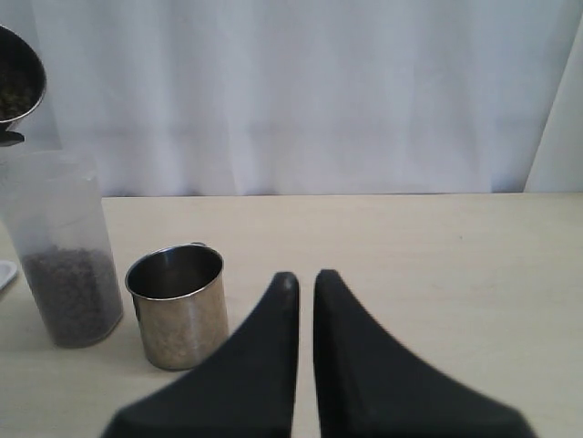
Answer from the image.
**Question:** Estimate depth: the container at x=56, y=265. Answer in millimeters.
**Answer:** It's 387 mm away.

**Question:** In this picture, how far from the camera is the spot at x=455, y=329 (millimeters)?
**Answer:** The camera is 444 mm from the spot at x=455, y=329.

**Question:** The spot at x=262, y=108 is how far from the camera (millimeters)?
**Answer:** About 683 mm.

**Question:** Give the depth of the spot at x=283, y=267 relative to the camera. Answer in millimeters.
**Answer:** 552 mm from the camera.

